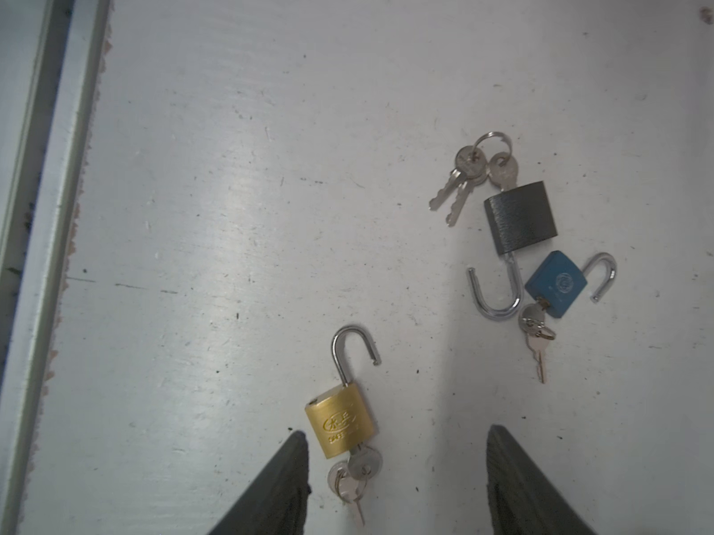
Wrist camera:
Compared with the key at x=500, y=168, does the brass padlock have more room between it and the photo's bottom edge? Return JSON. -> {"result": "no"}
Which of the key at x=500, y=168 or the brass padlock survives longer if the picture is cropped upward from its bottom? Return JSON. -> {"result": "the key"}
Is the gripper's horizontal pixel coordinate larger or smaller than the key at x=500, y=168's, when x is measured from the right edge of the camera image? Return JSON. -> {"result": "larger"}
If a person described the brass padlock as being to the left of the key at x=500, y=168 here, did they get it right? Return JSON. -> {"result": "yes"}
